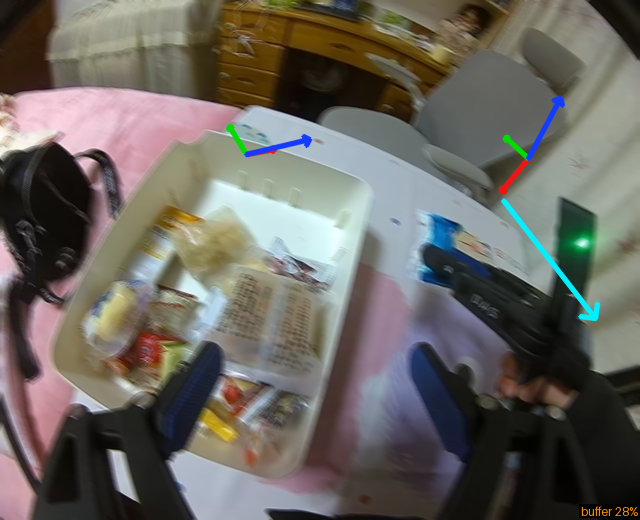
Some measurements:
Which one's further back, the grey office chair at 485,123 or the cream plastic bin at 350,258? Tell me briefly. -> The grey office chair.
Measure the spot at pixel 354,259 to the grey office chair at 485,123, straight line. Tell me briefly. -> Around 731mm, point to point.
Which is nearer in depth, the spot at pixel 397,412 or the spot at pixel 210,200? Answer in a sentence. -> The spot at pixel 397,412 is nearer the lens.
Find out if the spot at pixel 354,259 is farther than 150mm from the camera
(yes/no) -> Yes.
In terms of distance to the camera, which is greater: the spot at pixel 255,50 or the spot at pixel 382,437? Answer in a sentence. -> It's the spot at pixel 255,50.
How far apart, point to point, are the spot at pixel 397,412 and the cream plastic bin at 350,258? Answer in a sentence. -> It comes to 194mm.
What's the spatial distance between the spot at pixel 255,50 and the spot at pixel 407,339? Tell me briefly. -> About 1301mm apart.
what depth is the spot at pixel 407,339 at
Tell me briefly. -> Approximately 323mm.
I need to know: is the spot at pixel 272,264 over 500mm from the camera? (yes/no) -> No.
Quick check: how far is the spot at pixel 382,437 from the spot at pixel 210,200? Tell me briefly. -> Straight line: 376mm.
